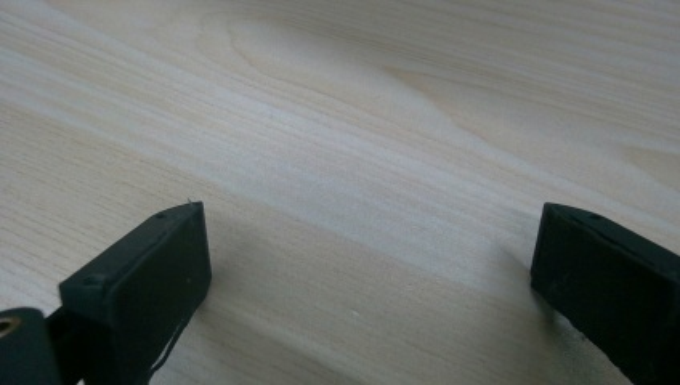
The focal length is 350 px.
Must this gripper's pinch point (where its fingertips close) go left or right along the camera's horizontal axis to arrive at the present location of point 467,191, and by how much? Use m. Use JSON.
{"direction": "right", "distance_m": 0.032}

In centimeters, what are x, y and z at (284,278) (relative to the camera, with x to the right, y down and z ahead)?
(-1.6, 2.5, 10.0)

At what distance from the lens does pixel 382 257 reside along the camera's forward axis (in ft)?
0.34

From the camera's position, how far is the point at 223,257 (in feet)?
0.34

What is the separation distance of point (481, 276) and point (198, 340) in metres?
0.08

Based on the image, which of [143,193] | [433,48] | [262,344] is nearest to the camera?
[262,344]

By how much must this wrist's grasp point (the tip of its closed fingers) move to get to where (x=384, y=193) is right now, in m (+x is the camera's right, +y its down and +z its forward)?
(0.005, -0.006, -0.001)

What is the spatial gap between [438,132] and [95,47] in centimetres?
14.2

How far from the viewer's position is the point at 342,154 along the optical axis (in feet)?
0.39

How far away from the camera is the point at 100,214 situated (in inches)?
4.29

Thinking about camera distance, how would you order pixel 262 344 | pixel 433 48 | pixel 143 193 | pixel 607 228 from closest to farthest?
pixel 607 228, pixel 262 344, pixel 143 193, pixel 433 48

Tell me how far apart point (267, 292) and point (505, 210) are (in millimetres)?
76

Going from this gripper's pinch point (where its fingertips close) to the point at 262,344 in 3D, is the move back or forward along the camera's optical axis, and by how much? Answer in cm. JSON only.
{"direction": "back", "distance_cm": 2.1}

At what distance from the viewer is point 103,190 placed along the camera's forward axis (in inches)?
4.44

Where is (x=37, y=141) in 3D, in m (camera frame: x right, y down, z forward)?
(-0.106, -0.018, 0.122)

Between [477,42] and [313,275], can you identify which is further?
[477,42]

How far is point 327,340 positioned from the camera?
9.2 cm

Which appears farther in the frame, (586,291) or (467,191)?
(467,191)

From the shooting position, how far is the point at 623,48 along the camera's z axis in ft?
0.46

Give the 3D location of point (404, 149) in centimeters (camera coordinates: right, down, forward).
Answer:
(2.2, -1.4, 11.9)

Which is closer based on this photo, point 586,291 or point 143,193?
point 586,291

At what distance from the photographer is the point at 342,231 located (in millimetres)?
106

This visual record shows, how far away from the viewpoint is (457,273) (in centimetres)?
10.0

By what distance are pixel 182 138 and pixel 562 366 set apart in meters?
0.13

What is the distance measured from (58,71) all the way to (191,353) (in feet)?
0.41

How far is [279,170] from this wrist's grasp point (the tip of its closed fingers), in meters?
0.03

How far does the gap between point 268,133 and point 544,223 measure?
88 mm
